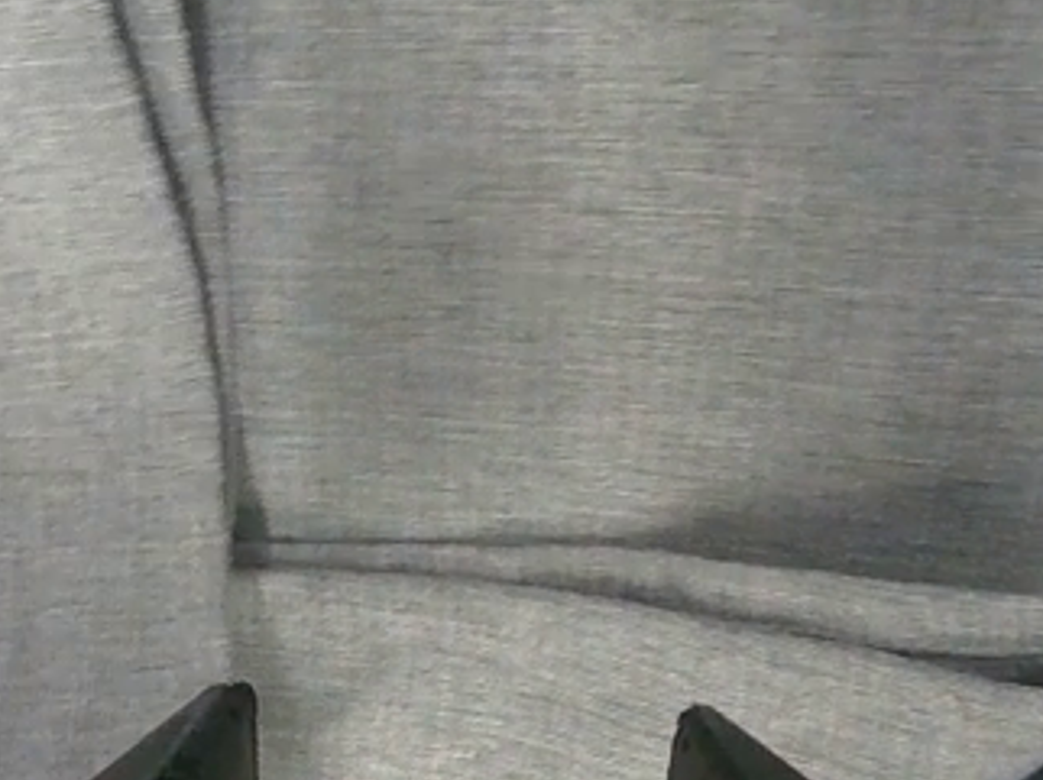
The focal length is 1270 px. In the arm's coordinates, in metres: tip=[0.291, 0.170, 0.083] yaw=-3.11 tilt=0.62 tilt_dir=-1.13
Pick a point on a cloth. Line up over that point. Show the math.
Cloth: at (555, 267)
Where the gripper would land: (564, 562)
Gap right in the image: about -0.002 m
Gap up in the image: about 0.048 m
Image right, in the arm's axes = (cos(yaw), sin(yaw)) = (cos(-3.11), sin(-3.11)) = (-1.000, -0.032)
Image up, in the arm's axes = (-sin(yaw), cos(yaw)) = (0.032, -1.000)
Move = gap right * image right + gap up * image up = -0.002 * (-1.000, -0.032) + 0.048 * (0.032, -1.000) = (0.004, -0.048) m
New position = tip + move = (0.291, 0.170) + (0.004, -0.048) = (0.295, 0.122) m
Distance to move = sqrt(0.004^2 + (-0.048)^2) = 0.048 m
Lined up already (within 0.02 m)? 0.048 >= 0.02, so no
